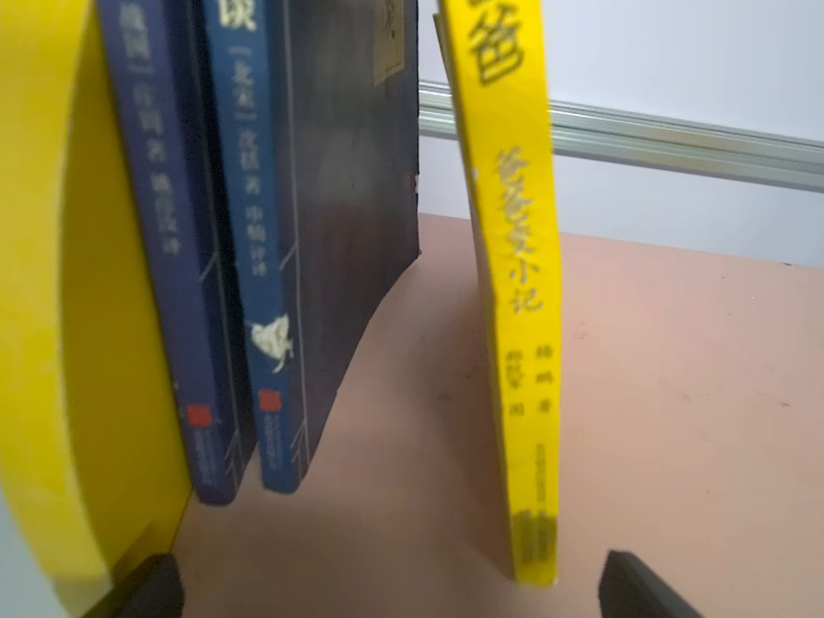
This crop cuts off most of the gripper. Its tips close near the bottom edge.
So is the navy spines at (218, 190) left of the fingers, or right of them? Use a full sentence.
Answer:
To center on the navy spines, the arm must translate left.
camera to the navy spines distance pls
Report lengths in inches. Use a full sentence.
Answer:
The z-distance from the camera to the navy spines is 3.3 inches.
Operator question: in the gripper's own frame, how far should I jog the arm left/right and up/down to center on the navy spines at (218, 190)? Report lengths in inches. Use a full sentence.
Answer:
The alignment correction needed for the navy spines at (218, 190) in gripper coordinates is 1.2 inches left and 2.6 inches up.
